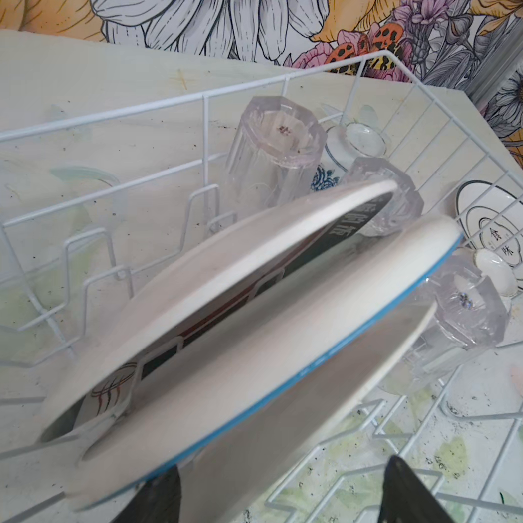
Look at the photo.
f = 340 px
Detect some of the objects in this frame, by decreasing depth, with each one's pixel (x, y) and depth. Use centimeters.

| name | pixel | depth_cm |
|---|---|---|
| clear glass cup | [274, 154] | 23.7 |
| clear glass cup | [471, 317] | 22.7 |

